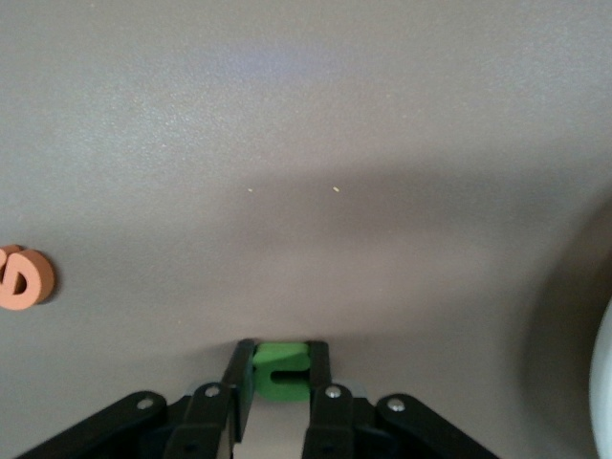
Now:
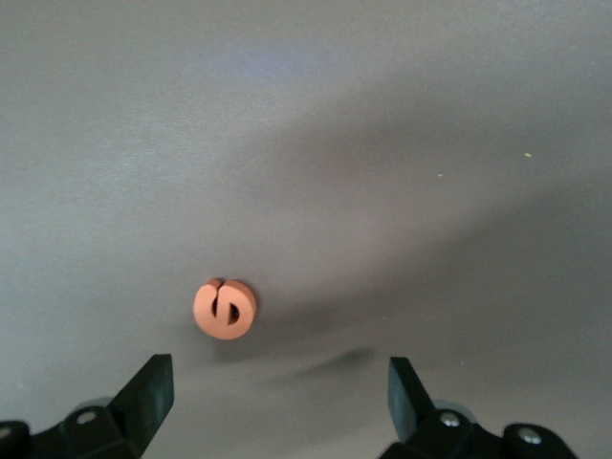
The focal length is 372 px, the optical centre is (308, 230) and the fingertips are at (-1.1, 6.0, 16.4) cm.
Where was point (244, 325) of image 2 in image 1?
[30, 298]
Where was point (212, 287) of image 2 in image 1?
[3, 252]
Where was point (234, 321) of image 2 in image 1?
[21, 292]
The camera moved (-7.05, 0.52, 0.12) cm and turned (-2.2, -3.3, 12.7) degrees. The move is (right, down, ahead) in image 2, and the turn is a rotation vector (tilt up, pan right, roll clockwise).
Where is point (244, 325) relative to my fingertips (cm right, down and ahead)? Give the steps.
Same point in image 1: (30, 298)
Lens distortion: small
With the camera's turn undone = (30, 298) rotated by (2.2, 3.3, -12.7) degrees = (83, 335)
Shift in x = 83 - 244 = -161 px
Pixels from centre = 83 - 308 = -225 px
Depth = (focal length × move right - pixels from centre × move ahead) / shift = (372 × (-7.05) - (-225) × 0.12) / (-161) = (-2622.6 - (-27)) / (-161) = -2595.6 / (-161) = 16.1 cm
Right of the camera = (x - centre x) × depth / focal length = (244 - 308) × 16.1 / 372 = -2.8 cm
Down from the camera = (y - centre y) × depth / focal length = (325 - 230) × 16.1 / 372 = 4.1 cm
Offset = (right, down, depth) - fingertips = (-2.8, 4.1, 16.1) - (-1.1, 6.0, 16.4) = (-1.7, -1.9, -0.3) cm
Is that point where the fingertips would close? no
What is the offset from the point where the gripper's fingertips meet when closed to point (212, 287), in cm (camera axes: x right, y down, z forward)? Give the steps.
Same point in image 1: (3, 252)
Lens distortion: small
With the camera's turn undone = (3, 252) rotated by (2.2, 3.3, -12.7) degrees = (48, 298)
Shift in x = 48 - 212 = -164 px
Pixels from centre = 48 - 308 = -260 px
Depth = (focal length × move right - pixels from centre × move ahead) / shift = (372 × (-7.05) - (-260) × 0.12) / (-164) = (-2622.6 - (-31.2)) / (-164) = -2591.4 / (-164) = 15.8 cm
Right of the camera = (x - centre x) × depth / focal length = (212 - 308) × 15.8 / 372 = -4.1 cm
Down from the camera = (y - centre y) × depth / focal length = (287 - 230) × 15.8 / 372 = 2.4 cm
Offset = (right, down, depth) - fingertips = (-4.1, 2.4, 15.8) - (-1.1, 6.0, 16.4) = (-3.0, -3.6, -0.6) cm
Is that point where the fingertips would close? no
